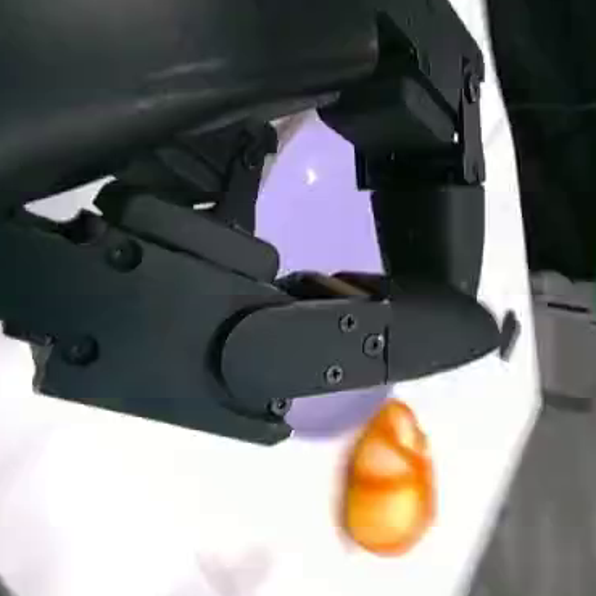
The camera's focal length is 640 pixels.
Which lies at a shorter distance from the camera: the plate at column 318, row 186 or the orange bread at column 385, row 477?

The plate

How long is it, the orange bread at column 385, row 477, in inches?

4.1 inches

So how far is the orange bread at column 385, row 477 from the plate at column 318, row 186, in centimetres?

20.4 centimetres

